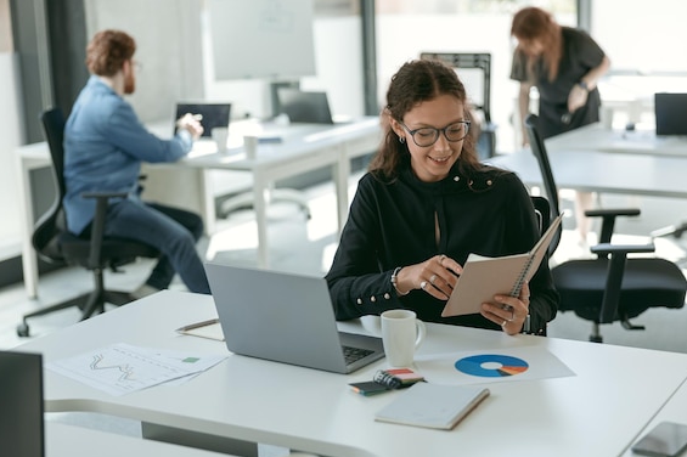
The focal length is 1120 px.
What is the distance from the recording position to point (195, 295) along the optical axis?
118 inches

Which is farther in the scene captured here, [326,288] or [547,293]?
[547,293]

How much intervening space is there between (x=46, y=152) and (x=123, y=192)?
95 centimetres

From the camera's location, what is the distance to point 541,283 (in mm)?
2733

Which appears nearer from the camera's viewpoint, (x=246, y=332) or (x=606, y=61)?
(x=246, y=332)

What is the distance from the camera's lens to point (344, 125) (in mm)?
6275

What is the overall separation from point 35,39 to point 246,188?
2106 millimetres

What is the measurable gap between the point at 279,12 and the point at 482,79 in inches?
49.8

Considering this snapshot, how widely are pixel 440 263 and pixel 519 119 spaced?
4647 millimetres

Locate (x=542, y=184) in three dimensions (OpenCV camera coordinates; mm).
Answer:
(784, -174, 4393)

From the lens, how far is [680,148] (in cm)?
513

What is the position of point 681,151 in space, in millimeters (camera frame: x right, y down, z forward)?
(1542, -352, 5098)

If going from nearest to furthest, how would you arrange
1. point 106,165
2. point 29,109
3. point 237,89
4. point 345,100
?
1. point 106,165
2. point 29,109
3. point 237,89
4. point 345,100

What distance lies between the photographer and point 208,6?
649 cm

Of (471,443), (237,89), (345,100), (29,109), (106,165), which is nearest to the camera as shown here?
(471,443)

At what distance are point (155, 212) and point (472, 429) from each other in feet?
10.2

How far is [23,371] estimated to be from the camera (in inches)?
61.6

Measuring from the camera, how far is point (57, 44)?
6097 mm

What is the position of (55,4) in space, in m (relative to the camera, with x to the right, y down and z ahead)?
(-1.56, -1.21, 6.05)

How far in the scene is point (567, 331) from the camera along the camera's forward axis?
4.87 meters

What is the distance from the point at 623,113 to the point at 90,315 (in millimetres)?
4339

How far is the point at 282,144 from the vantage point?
568 centimetres

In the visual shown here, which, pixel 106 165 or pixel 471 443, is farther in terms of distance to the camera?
pixel 106 165
